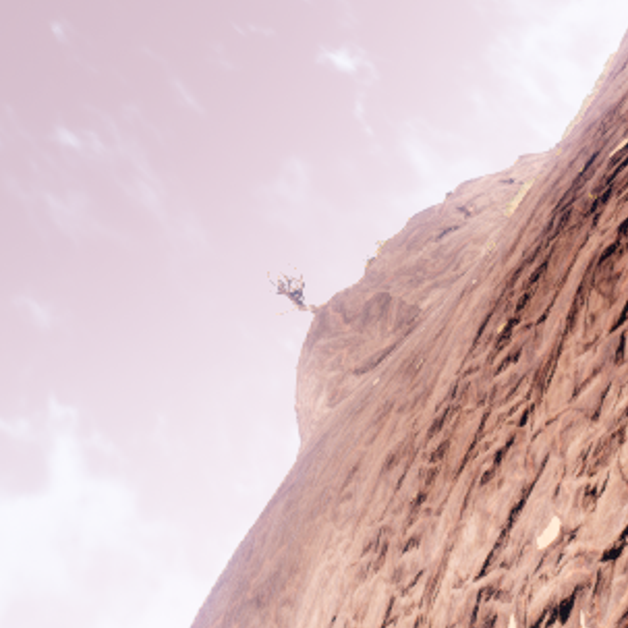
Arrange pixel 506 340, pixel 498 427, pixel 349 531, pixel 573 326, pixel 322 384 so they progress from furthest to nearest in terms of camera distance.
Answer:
1. pixel 322 384
2. pixel 349 531
3. pixel 506 340
4. pixel 498 427
5. pixel 573 326

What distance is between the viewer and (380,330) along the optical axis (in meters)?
30.3

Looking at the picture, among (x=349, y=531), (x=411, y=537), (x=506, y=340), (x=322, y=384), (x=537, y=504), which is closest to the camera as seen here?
(x=537, y=504)

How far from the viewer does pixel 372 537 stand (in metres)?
12.2

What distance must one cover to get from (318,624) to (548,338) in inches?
336

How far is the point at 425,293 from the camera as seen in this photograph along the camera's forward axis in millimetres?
27843

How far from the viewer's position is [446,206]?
3514 centimetres

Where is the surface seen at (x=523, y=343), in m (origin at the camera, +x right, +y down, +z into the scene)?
(2.73, 0.34, 8.36)

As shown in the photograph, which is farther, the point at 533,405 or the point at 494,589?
the point at 533,405

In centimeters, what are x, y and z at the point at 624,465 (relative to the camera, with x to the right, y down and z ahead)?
(235, 111, 491)

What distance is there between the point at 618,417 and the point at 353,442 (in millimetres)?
11620

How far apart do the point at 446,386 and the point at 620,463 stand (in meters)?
6.14

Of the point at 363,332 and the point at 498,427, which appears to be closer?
the point at 498,427

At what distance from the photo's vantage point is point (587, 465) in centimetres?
559

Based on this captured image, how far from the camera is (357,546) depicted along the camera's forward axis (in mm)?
12916

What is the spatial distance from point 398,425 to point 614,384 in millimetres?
7955

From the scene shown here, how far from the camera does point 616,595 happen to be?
4.26m

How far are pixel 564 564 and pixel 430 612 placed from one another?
3405mm

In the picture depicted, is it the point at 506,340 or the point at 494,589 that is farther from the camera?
the point at 506,340

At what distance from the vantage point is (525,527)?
6.42 m

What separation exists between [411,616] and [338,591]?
171 inches

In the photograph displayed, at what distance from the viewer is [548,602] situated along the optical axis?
210 inches

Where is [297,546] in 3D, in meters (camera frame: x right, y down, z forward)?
(-0.18, 5.36, 17.35)
